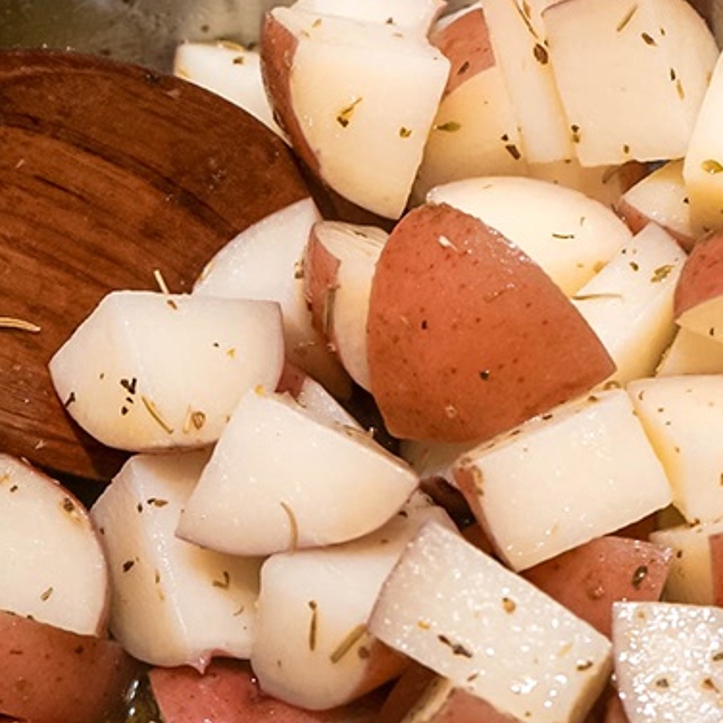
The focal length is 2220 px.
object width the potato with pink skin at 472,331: 0.032 m.
